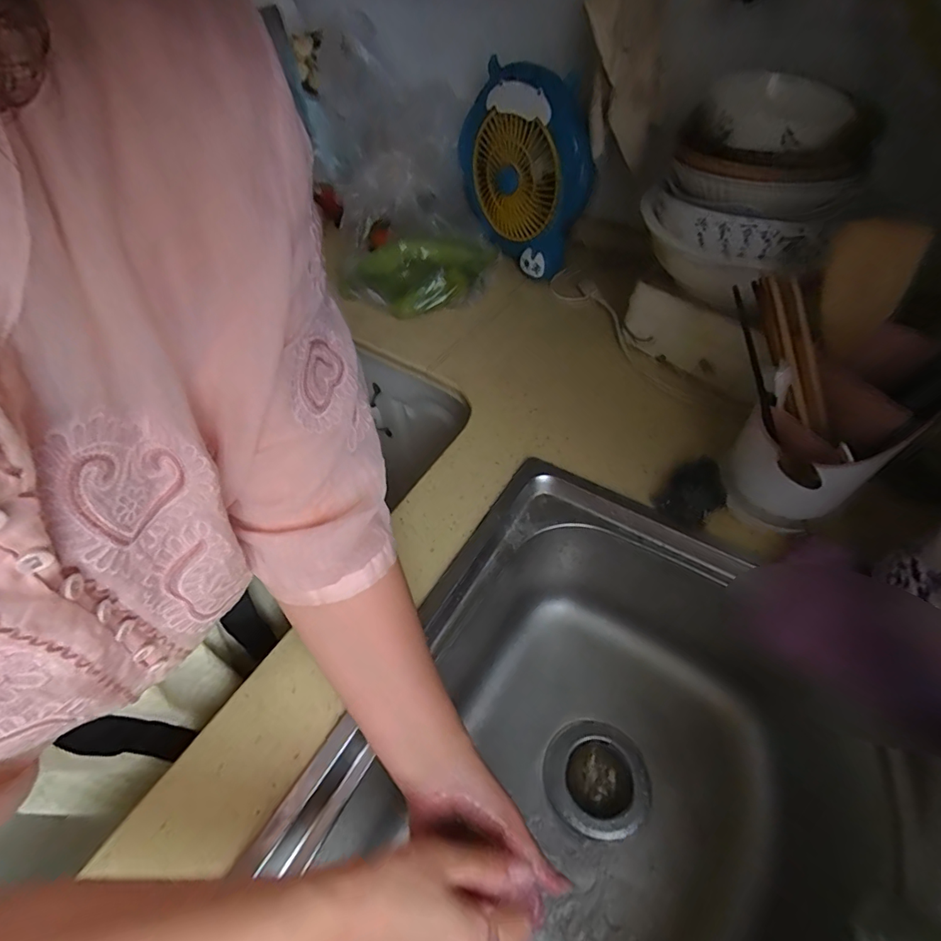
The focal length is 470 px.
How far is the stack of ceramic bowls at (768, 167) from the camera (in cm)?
52.3
